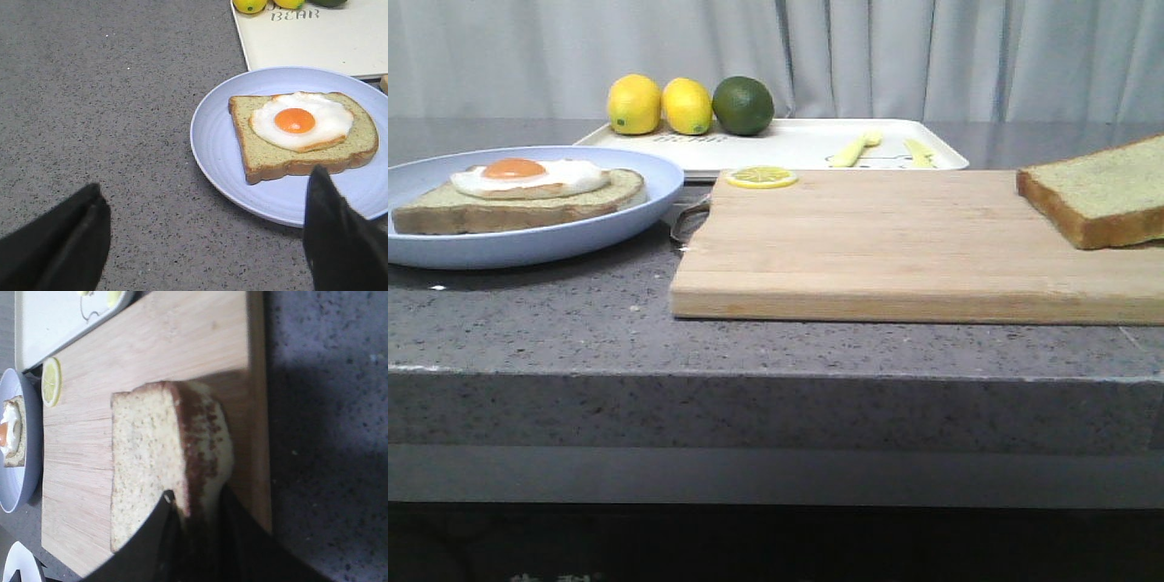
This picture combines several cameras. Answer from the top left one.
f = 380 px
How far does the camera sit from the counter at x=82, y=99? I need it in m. About 0.480 m.
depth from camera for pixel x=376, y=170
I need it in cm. About 36.4 cm.
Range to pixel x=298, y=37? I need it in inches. About 22.0 in.
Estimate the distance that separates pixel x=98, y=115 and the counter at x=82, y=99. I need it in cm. About 3.9 cm.
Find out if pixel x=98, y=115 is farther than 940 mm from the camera No.
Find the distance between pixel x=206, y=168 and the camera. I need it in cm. About 35.5 cm.
